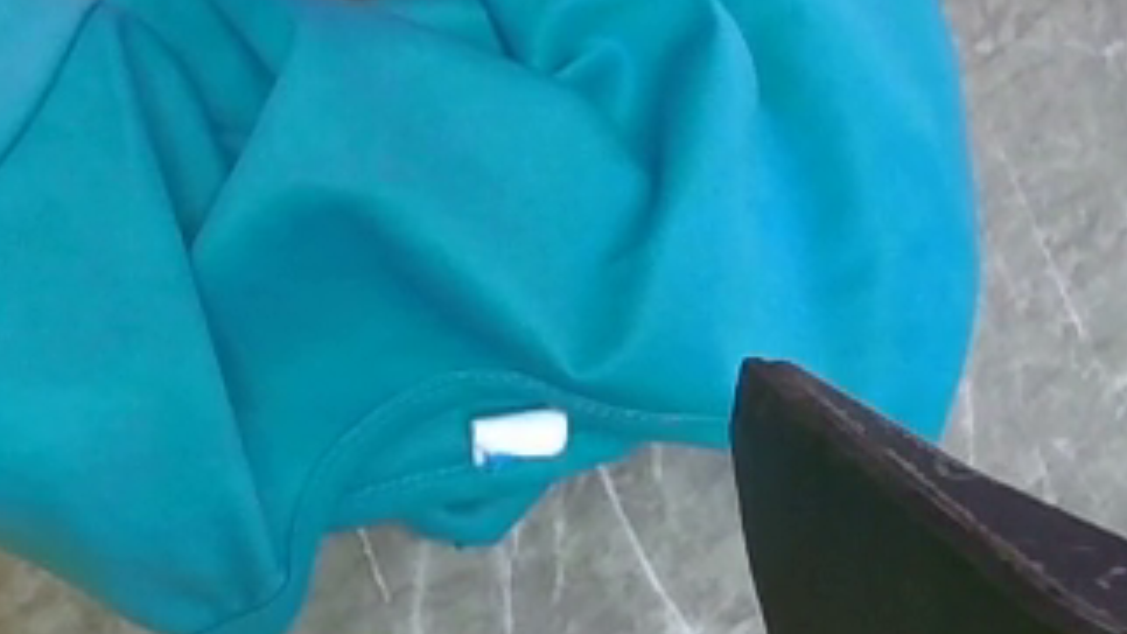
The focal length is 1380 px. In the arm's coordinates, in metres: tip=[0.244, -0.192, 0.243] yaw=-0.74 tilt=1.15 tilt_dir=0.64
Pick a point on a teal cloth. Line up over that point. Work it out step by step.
Teal cloth: pixel (232, 236)
Going straight down, the gripper lands at: (71, 457)
Error right in the picture ≈ 0.031 m
Error up in the picture ≈ 0.050 m
Picture right, in the arm's axes = (cos(yaw), sin(yaw)) = (cos(-0.74), sin(-0.74)) = (0.738, -0.674)
Picture up, in the arm's axes = (-sin(yaw), cos(yaw)) = (0.674, 0.738)
Move = error right * picture right + error up * picture up = 0.031 * (0.738, -0.674) + 0.050 * (0.674, 0.738) = (0.057, 0.016) m
Goal = tip + move = (0.244, -0.192) + (0.057, 0.016) = (0.301, -0.176) m
Distance to move = sqrt(0.057^2 + 0.016^2) = 0.059 m
Lined up before the move (within 0.02 m)? 0.059 >= 0.02, so no
